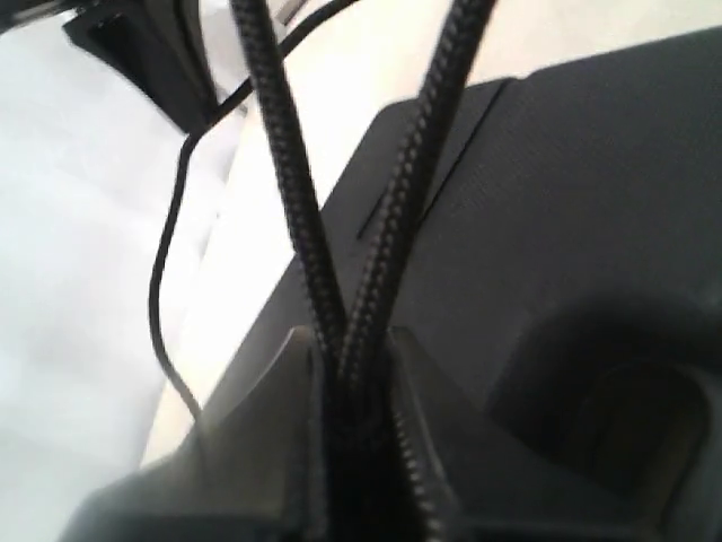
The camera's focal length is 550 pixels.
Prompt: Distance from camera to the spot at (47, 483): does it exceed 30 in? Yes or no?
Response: No

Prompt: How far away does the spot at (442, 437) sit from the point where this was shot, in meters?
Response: 0.074

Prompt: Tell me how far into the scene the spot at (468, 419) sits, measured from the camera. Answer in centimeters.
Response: 8.0

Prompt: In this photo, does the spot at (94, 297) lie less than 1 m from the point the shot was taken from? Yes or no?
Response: Yes

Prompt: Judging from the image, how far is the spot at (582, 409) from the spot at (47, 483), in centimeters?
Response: 42.3

